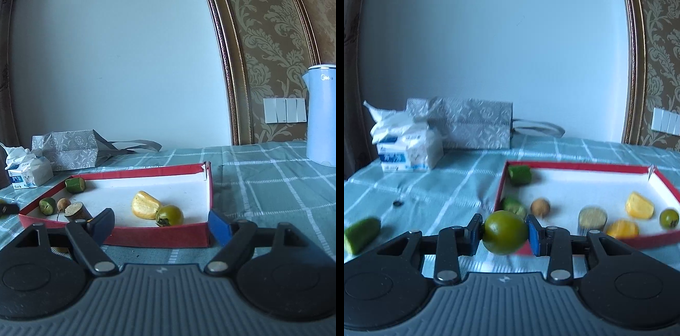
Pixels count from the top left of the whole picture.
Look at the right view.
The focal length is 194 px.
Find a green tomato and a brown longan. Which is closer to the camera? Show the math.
Green tomato: at (505, 231), depth: about 12.3 cm
Brown longan: at (540, 207), depth: about 25.0 cm
Comparison: 12.3 < 25.0
Answer: green tomato
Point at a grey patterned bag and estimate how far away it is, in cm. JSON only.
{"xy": [470, 126], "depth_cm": 47.6}
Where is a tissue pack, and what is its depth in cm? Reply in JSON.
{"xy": [408, 150], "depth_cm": 36.0}
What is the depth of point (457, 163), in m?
0.425
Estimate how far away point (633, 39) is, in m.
0.447
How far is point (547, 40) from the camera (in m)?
0.597
